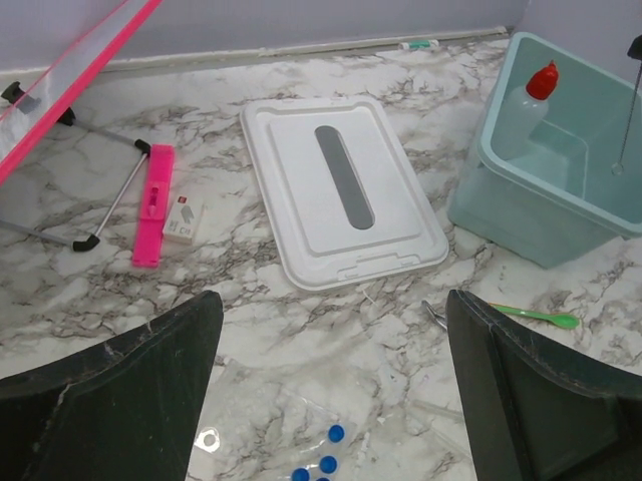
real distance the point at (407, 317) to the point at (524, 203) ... 188 mm
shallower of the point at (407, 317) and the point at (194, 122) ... the point at (407, 317)
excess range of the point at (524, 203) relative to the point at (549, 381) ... 411 mm
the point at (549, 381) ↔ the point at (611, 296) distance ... 621 mm
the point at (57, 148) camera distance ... 527 mm
